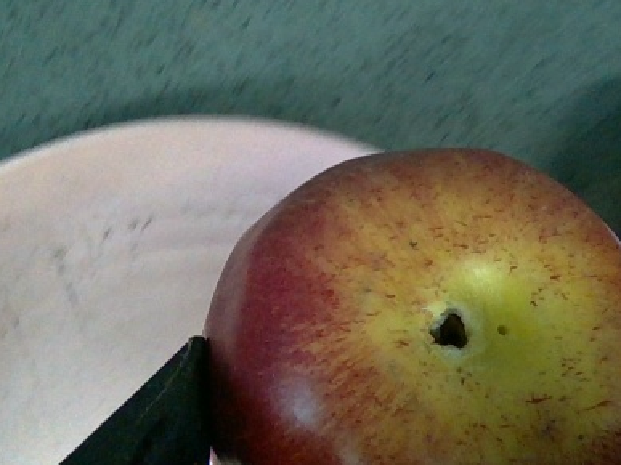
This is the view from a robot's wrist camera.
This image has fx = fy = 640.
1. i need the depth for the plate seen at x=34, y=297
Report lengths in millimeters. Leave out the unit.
183
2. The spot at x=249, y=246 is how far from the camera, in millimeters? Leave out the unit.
98
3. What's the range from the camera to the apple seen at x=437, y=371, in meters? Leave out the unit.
0.082
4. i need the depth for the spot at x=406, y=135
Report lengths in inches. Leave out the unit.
8.6
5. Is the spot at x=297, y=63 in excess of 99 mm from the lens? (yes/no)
yes
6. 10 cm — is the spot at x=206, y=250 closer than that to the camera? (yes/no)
no
